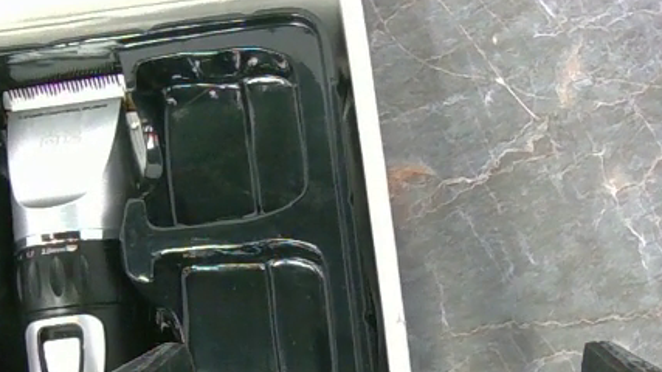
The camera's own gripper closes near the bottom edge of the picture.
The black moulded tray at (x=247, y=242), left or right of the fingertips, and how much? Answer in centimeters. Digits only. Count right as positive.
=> -4.2
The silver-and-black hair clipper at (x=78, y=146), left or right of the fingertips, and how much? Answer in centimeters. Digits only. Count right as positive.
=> -9.9
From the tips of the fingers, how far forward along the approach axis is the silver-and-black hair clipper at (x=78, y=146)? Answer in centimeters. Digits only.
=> 8.6
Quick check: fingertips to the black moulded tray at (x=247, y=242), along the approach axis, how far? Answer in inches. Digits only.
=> 2.1
